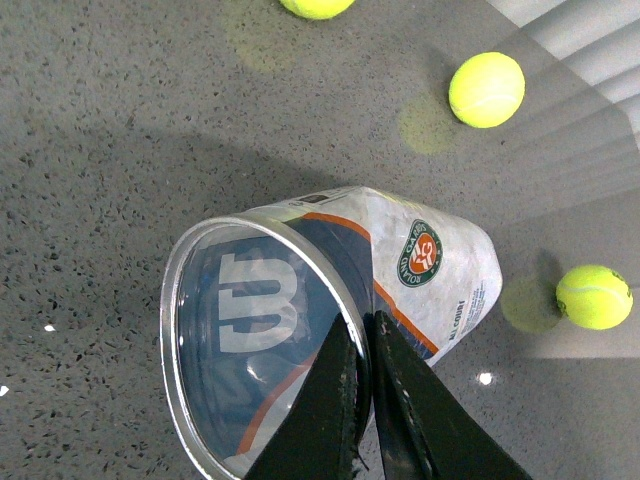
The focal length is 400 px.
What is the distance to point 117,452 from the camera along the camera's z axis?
0.154 meters

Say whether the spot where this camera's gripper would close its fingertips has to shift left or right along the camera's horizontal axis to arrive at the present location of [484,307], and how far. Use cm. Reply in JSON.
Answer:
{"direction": "right", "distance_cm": 7.2}

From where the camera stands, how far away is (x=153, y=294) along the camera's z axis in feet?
0.586

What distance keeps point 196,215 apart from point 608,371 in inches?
20.47

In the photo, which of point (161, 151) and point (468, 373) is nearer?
point (161, 151)

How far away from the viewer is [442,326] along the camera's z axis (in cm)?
15.6

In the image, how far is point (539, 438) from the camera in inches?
13.50

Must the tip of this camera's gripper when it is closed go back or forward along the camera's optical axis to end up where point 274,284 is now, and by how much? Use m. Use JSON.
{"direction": "forward", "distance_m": 0.043}

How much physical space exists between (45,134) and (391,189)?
0.735ft

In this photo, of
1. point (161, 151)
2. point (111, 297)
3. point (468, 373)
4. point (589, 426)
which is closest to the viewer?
point (111, 297)

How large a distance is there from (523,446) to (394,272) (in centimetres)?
28.6

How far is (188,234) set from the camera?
0.119 meters

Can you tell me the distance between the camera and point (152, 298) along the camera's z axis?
7.00 inches

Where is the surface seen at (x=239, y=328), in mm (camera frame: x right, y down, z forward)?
(-30, 30, 147)

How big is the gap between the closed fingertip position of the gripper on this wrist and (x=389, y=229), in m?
0.049

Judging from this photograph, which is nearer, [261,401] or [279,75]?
[261,401]

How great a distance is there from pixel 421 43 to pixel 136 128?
325 millimetres

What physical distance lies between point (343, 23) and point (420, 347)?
29.2 cm

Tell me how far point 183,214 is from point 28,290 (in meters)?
0.072

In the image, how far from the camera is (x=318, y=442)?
6.1cm

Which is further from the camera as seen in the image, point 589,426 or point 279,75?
point 589,426

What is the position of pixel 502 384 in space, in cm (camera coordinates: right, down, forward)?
(15.3, 11.6, 33.2)

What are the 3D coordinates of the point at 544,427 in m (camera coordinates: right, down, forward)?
(0.201, 0.162, 0.353)

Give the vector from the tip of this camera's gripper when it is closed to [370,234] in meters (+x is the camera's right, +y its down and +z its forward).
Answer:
(0.008, -0.025, 0.029)

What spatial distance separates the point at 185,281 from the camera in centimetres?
14.2

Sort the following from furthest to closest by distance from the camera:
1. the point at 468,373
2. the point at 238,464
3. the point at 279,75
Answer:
the point at 468,373
the point at 279,75
the point at 238,464

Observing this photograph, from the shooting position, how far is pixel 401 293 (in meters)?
0.134
